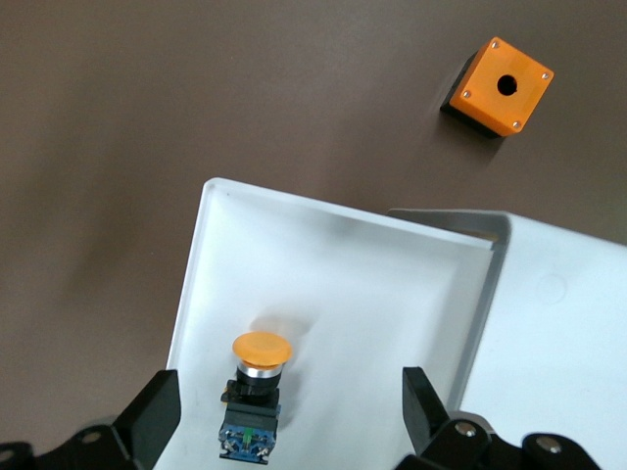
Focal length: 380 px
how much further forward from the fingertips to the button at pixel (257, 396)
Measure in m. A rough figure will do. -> 0.07
